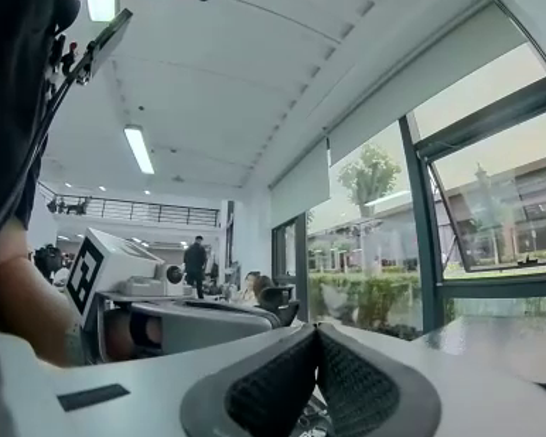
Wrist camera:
<question>Which one is closer up, the surface at (225, 248) or the surface at (444, 183)?
A) the surface at (225, 248)
B) the surface at (444, 183)</question>
<answer>B)</answer>
<question>what is distance of the surface at (256, 150) to the camera
A) 308 cm
B) 176 cm</question>
<answer>A)</answer>
<question>How far apart are the surface at (225, 248) and the surface at (260, 263) in real space, point to point?
A) 62 cm
B) 88 cm
C) 125 cm</question>
<answer>C)</answer>
<question>Note to self: check how much farther the surface at (334, 280) is from the camera than the surface at (460, 187).
A) 53 cm
B) 26 cm
C) 106 cm
D) 13 cm</question>
<answer>C)</answer>
<question>Camera-to-surface at (260, 263) range?
A) 219 cm
B) 144 cm
C) 510 cm
D) 335 cm</question>
<answer>D)</answer>
<question>If you stretched a string from the surface at (204, 217) straight to the surface at (334, 280), how long would it be?
A) 792 cm
B) 363 cm
C) 166 cm</question>
<answer>B)</answer>
